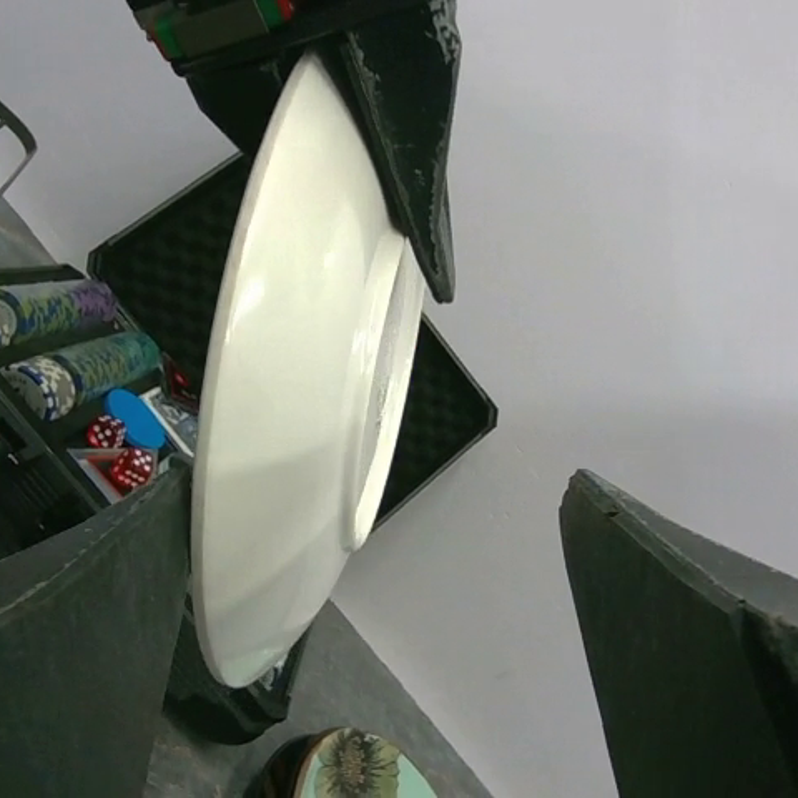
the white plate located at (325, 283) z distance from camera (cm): 15
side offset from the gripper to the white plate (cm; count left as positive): 1
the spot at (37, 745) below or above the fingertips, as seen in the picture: below
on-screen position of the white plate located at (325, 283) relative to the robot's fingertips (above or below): above
